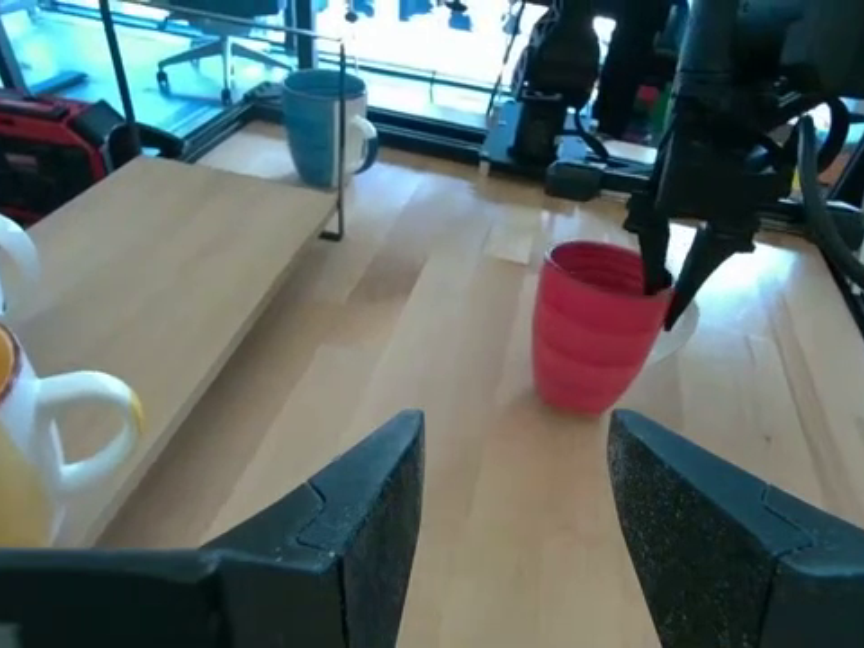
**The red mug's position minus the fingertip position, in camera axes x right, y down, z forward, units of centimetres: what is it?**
(7.7, -2.2, 26.3)

